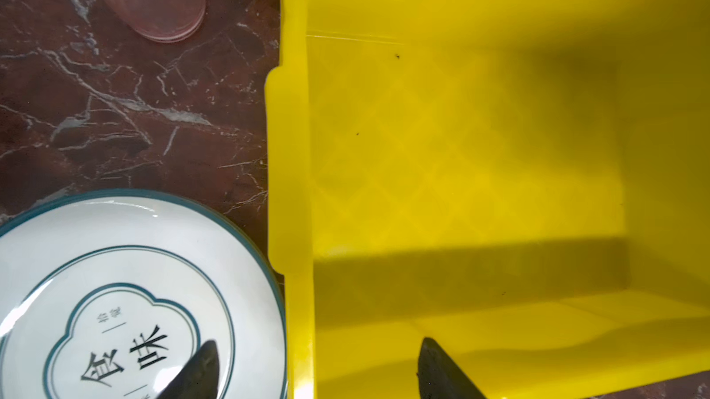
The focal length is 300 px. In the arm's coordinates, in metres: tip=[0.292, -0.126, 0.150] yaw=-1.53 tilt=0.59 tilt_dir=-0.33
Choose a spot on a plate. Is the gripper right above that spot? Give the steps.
Plate: at (67, 319)
Where the gripper would land: (293, 310)
Offset right in the picture ≈ -0.126 m
Offset up in the picture ≈ -0.020 m
Picture right, in the arm's axes = (cos(yaw), sin(yaw)) = (cos(-1.53), sin(-1.53)) = (0.041, -0.999)
Picture up, in the arm's axes = (-sin(yaw), cos(yaw)) = (0.999, 0.041)
Move = offset right * picture right + offset up * picture up = -0.126 * (0.041, -0.999) + (-0.020) * (0.999, 0.041) = (-0.025, 0.125) m
New position = tip + move = (0.292, -0.126) + (-0.025, 0.125) = (0.267, -0.001) m
Distance to move = sqrt((-0.025)^2 + 0.125^2) = 0.127 m
Lined up (within 0.02 m)? 0.127 >= 0.02, so no
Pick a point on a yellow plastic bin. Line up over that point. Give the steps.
Yellow plastic bin: at (506, 89)
Where the gripper would land: (293, 310)
Offset right in the picture ≈ 0.209 m
Offset up in the picture ≈ 0.144 m
Picture right, in the arm's axes = (cos(yaw), sin(yaw)) = (cos(-1.53), sin(-1.53)) = (0.041, -0.999)
Picture up, in the arm's axes = (-sin(yaw), cos(yaw)) = (0.999, 0.041)
Move = offset right * picture right + offset up * picture up = 0.209 * (0.041, -0.999) + 0.144 * (0.999, 0.041) = (0.152, -0.203) m
New position = tip + move = (0.292, -0.126) + (0.152, -0.203) = (0.444, -0.329) m
Distance to move = sqrt(0.152^2 + (-0.203)^2) = 0.254 m
Already lined up (within 0.02 m)? 0.254 >= 0.02, so no
